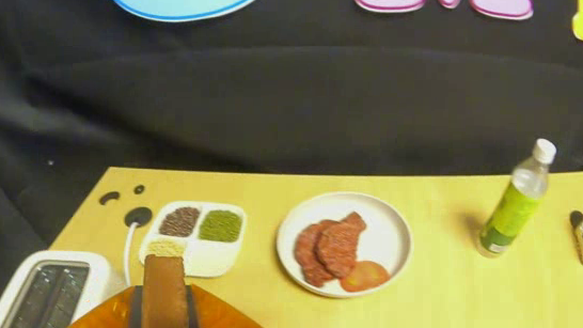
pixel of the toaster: x=40, y=310
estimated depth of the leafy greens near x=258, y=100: Leafy greens not visible.
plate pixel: x=392, y=249
